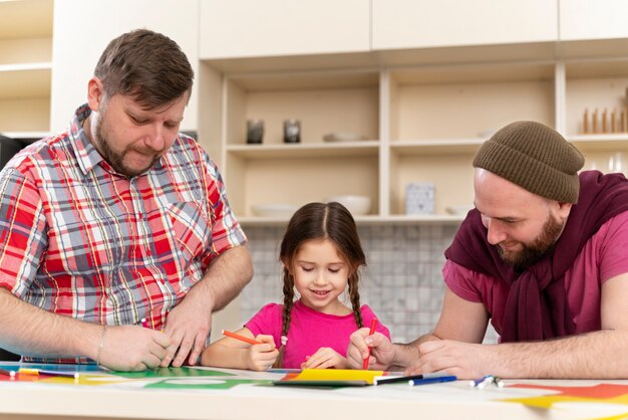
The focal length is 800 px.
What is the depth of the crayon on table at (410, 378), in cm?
135.7
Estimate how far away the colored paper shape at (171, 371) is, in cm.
156.7
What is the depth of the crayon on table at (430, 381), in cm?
136.3
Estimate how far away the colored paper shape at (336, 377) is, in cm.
141.0
